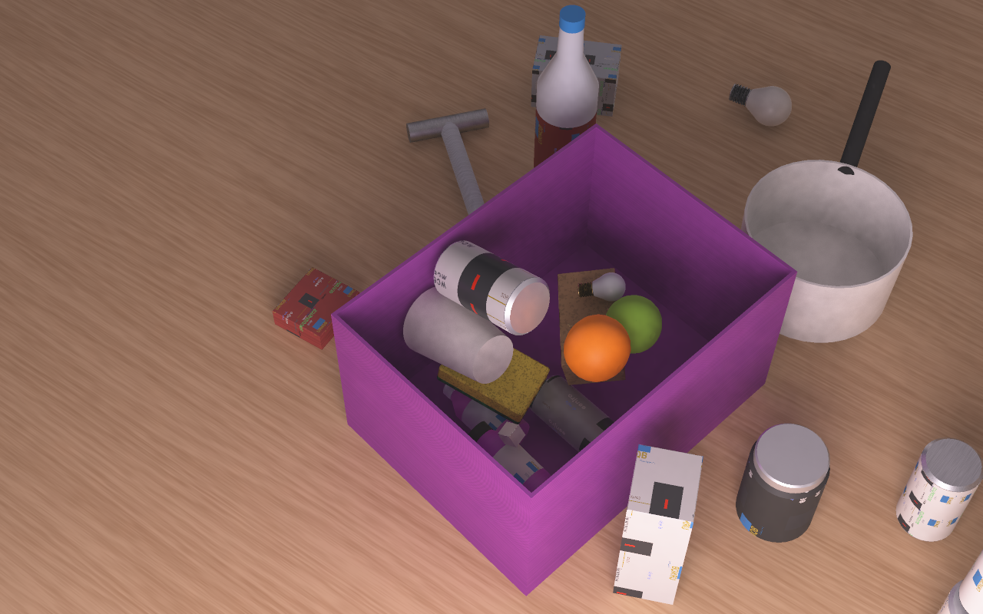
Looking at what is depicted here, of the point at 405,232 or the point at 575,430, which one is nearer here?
the point at 575,430

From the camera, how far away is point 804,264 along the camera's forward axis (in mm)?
1793

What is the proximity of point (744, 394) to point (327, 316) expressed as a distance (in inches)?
19.98

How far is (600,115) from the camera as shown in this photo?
195.2cm

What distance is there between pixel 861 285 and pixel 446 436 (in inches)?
21.25

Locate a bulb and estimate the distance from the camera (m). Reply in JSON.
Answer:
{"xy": [763, 103], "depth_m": 1.904}

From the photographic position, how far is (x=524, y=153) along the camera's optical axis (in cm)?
191.0

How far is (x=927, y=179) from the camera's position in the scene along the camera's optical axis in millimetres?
1884

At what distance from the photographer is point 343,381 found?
5.165 ft

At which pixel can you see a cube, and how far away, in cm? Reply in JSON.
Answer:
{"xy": [511, 434], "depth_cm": 153.2}

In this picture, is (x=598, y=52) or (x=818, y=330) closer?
(x=818, y=330)

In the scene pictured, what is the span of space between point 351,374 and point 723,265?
0.44m

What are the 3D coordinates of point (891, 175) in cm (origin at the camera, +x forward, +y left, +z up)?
(188.9, -53.5, 17.6)

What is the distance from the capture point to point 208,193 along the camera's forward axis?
1.87 metres

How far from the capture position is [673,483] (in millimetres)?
1394

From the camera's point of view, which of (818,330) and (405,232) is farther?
(405,232)

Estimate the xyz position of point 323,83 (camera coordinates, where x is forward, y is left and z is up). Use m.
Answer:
(1.988, 0.236, 0.316)

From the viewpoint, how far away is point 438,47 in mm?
2031

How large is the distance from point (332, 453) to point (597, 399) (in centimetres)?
31.8
